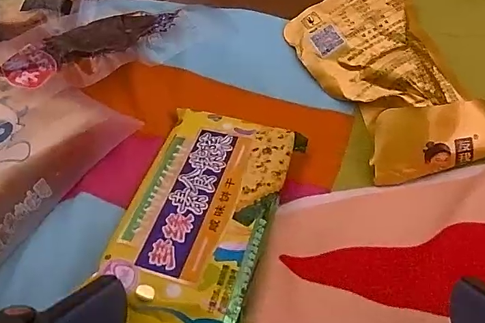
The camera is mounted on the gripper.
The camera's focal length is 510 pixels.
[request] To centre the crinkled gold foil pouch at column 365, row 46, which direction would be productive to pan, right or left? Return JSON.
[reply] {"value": "right"}
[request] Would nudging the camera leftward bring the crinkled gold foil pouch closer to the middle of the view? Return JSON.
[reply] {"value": "no"}
